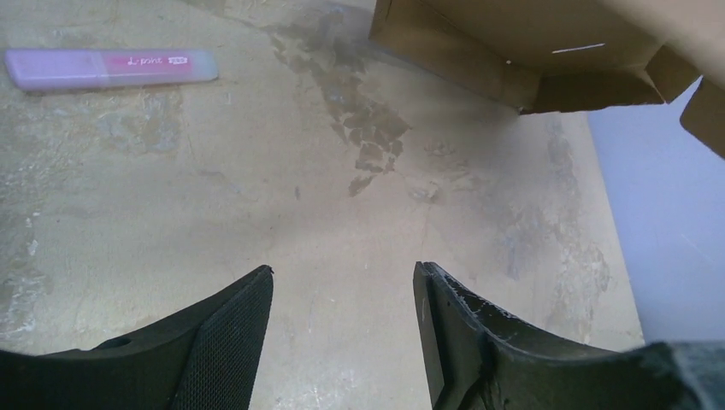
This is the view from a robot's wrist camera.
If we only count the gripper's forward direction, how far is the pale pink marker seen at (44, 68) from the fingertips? 12.4 cm
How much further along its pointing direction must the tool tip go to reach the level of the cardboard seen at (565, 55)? 34.8 cm
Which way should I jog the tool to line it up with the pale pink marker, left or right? left
